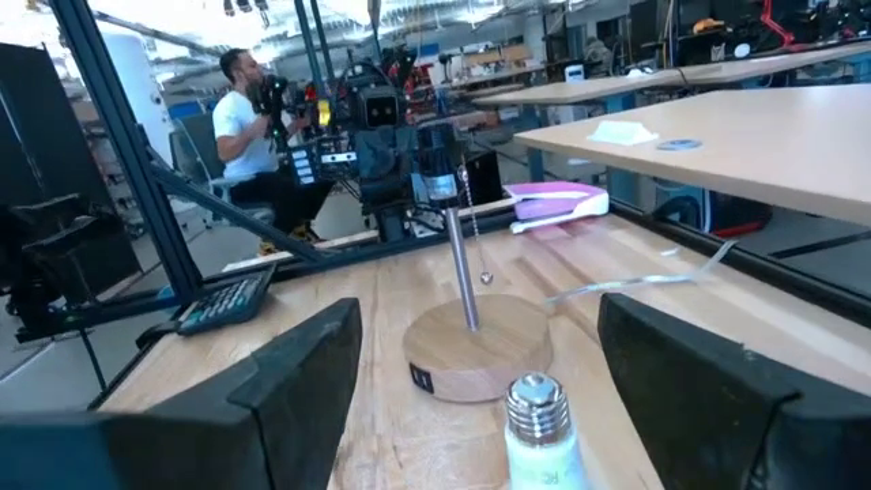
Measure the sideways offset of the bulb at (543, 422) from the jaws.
37 mm right
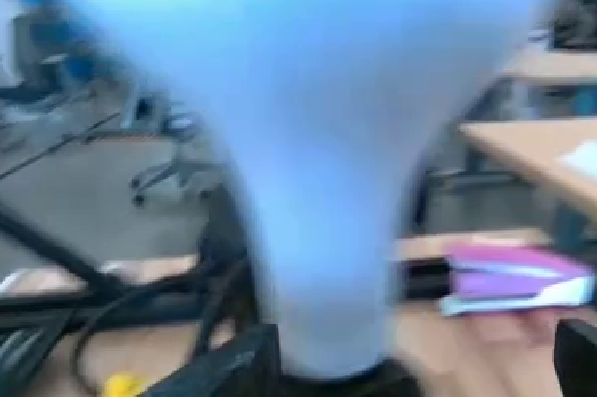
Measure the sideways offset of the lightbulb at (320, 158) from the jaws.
21 mm left
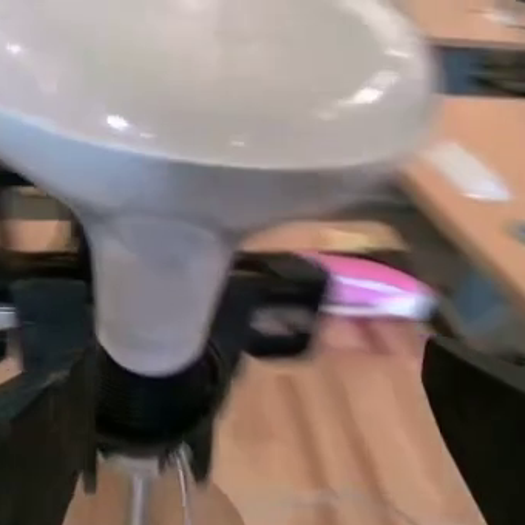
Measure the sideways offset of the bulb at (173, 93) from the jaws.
19 mm left
